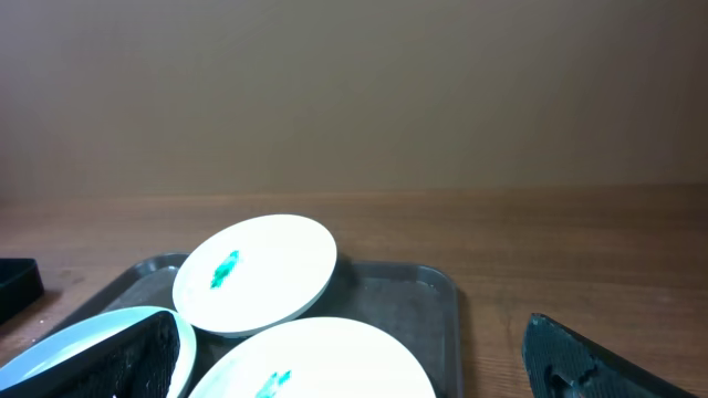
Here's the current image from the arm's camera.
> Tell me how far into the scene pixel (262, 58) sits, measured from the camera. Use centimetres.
Depth: 56.5 cm.
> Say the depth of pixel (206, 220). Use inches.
Roughly 23.9 in.
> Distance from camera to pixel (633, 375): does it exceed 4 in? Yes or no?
No
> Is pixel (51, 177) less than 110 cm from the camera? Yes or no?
Yes
